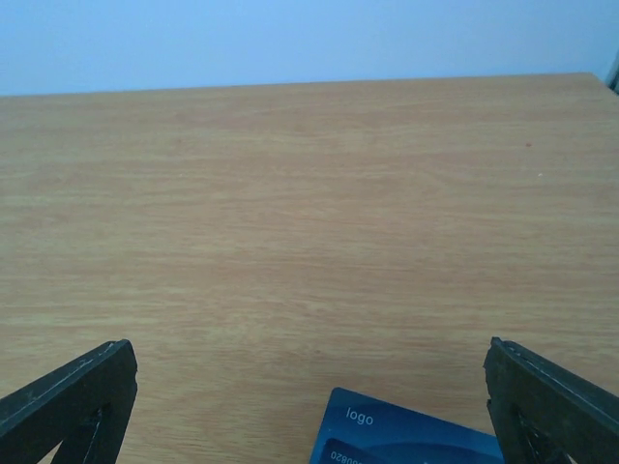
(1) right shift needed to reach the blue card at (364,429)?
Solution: Yes
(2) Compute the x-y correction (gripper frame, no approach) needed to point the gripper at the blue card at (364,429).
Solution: 0.023 meters to the right, then 0.074 meters down
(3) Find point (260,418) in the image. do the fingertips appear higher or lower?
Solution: Higher
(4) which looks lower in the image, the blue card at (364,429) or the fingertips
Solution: The blue card at (364,429)
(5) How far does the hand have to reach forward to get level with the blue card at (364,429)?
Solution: About 0.036 meters
